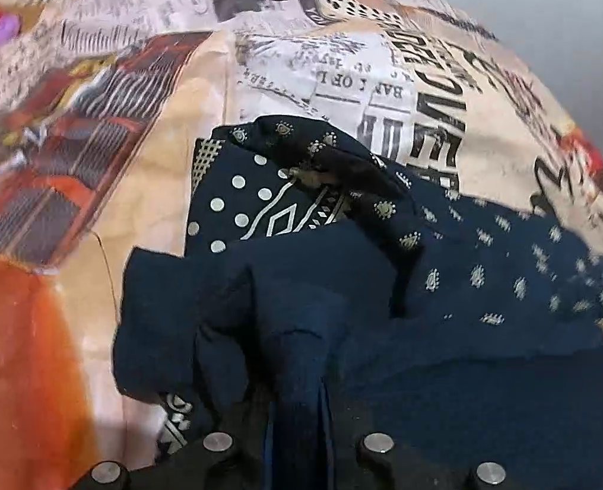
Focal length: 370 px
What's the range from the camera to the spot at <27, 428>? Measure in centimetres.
10.9 cm
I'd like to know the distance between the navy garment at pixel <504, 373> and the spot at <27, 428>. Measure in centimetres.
21.4 cm
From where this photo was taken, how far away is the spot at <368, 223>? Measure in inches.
7.4 in
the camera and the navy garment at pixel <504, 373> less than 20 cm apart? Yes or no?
Yes
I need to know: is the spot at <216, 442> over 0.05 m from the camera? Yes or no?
Yes
